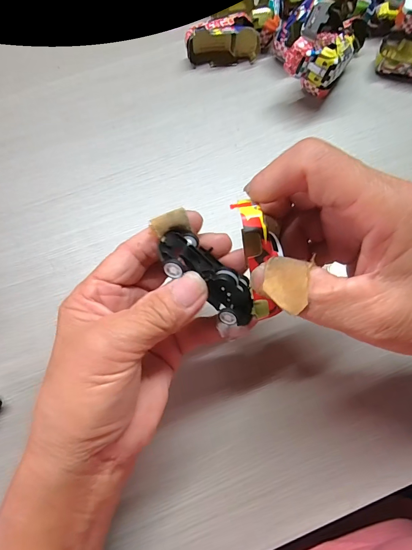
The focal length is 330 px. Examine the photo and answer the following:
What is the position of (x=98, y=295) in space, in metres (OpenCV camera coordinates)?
(-0.056, 0.011, 0.174)

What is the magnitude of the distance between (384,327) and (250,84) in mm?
269

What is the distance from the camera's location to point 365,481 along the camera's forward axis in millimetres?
218

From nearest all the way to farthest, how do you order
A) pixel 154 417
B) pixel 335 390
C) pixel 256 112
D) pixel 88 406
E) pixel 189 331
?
1. pixel 88 406
2. pixel 154 417
3. pixel 189 331
4. pixel 335 390
5. pixel 256 112

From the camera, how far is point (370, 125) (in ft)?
0.99

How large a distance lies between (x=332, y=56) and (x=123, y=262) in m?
0.23

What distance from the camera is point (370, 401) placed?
9.01 inches

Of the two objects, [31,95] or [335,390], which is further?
[31,95]

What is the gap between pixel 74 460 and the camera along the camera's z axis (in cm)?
14.5

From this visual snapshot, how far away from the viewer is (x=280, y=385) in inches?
9.21

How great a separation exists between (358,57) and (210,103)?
15.6 centimetres

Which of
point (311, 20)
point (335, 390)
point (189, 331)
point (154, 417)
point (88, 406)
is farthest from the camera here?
point (311, 20)

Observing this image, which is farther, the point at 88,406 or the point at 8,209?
the point at 8,209

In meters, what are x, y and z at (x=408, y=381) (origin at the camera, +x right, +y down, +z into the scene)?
(0.138, 0.073, 0.227)

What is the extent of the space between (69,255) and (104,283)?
10.3 centimetres

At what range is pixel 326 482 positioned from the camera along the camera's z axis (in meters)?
0.22

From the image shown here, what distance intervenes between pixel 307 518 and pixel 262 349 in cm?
10.7

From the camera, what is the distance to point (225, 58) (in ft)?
1.05

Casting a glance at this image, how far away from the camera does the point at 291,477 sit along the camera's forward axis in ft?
0.71

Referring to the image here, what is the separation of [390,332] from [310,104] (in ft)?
0.82

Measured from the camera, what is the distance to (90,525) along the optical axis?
0.528 feet

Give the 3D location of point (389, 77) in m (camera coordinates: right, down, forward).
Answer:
(0.172, -0.186, 0.313)

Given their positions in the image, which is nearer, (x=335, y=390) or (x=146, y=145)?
(x=335, y=390)
